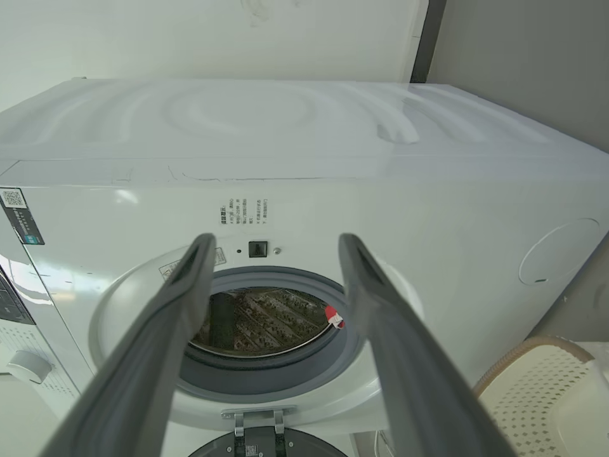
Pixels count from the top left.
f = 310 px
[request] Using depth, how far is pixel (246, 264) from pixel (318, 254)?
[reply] 89 mm
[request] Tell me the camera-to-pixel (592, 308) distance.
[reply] 473 mm
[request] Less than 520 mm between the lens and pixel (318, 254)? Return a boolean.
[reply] true
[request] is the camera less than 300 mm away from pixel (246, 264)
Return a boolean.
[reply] false
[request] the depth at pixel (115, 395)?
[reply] 57 mm
